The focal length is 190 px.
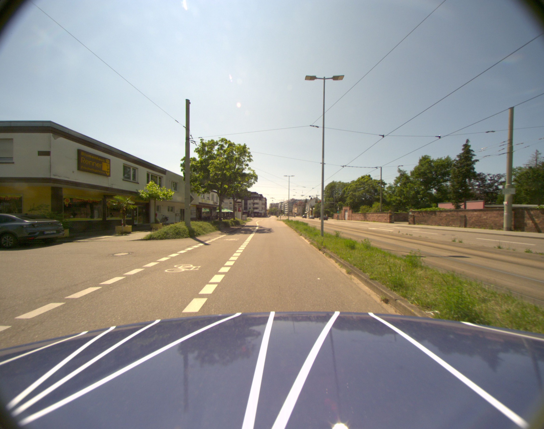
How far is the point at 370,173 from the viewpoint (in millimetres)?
64305

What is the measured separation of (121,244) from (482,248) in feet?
62.8

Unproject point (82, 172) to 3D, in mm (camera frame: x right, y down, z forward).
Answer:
(-13204, -3045, 13217)

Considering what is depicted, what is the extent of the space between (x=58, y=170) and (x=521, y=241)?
94.3ft

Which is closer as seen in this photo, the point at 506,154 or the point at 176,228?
the point at 176,228

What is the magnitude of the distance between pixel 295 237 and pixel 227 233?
22.5ft

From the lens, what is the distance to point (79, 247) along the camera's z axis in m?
9.74

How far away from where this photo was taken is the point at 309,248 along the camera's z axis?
30.0ft

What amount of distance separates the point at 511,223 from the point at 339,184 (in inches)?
2061

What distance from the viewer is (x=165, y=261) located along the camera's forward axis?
6914 millimetres

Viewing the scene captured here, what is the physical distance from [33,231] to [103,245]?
8.48 ft

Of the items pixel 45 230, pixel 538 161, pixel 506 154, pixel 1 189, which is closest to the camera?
pixel 45 230

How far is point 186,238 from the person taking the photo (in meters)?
13.1

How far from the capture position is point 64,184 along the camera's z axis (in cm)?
1219

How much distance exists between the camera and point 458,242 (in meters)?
11.3

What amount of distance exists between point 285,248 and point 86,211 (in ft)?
71.5

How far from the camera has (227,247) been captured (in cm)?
992

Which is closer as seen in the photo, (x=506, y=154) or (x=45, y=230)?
(x=45, y=230)

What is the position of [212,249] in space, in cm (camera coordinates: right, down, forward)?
(-300, 163, 954)

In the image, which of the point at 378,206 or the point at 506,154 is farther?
the point at 378,206

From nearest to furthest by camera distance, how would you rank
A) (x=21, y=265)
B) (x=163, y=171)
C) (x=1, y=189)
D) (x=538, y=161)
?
(x=21, y=265)
(x=1, y=189)
(x=163, y=171)
(x=538, y=161)

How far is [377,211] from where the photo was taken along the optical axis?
122 ft

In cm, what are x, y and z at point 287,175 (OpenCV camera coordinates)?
(314, -912, 4220)
